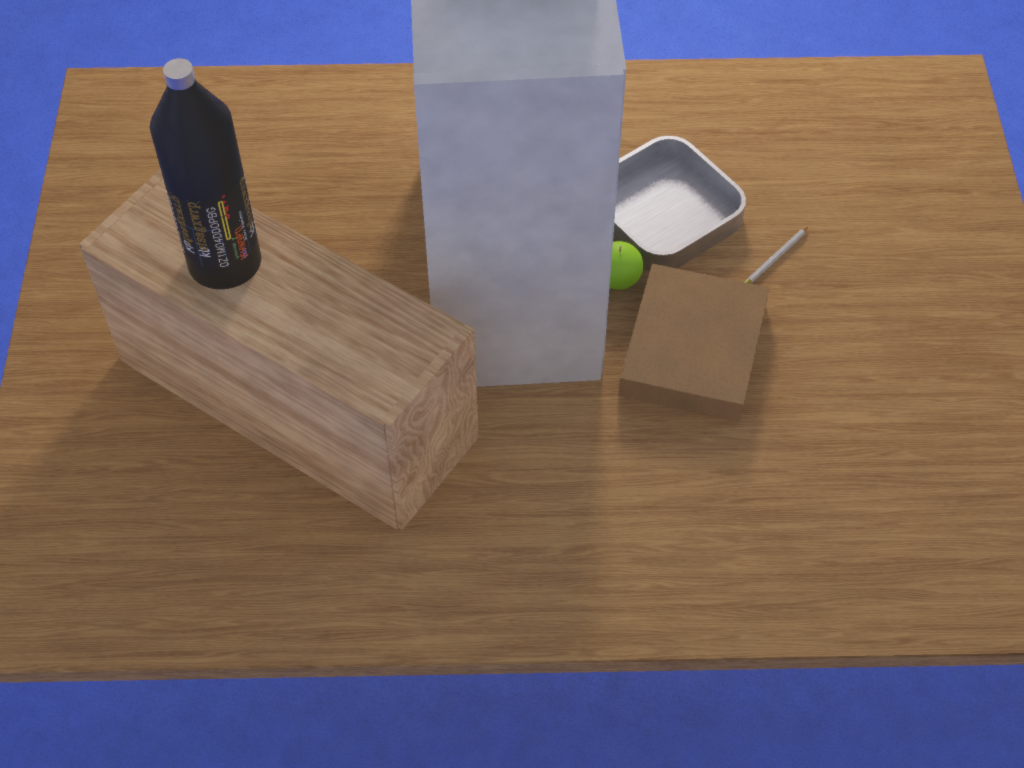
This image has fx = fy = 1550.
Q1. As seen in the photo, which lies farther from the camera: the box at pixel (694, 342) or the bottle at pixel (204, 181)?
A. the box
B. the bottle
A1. A

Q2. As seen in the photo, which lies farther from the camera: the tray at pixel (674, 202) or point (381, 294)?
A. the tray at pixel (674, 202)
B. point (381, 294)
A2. A

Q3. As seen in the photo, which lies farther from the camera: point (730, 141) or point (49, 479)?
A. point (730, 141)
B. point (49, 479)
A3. A

